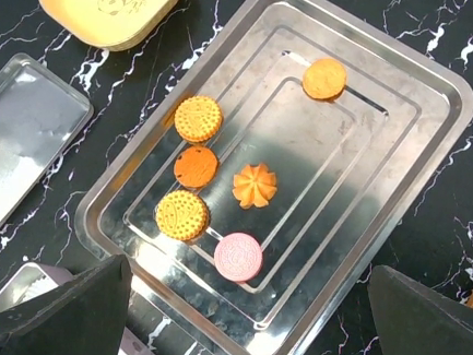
If a perception system reported the plain orange cookie @ [324, 82]'s side relative to the gripper in the camera view without error, which side would it report, right or left?
right

If a curtain were drawn across the photo starting from the right edge, would the tray @ [353, 158] be hidden before the centre is?
yes

To fix the centring error on the plain orange cookie @ [324, 82], should the camera be rotated right or left?
right

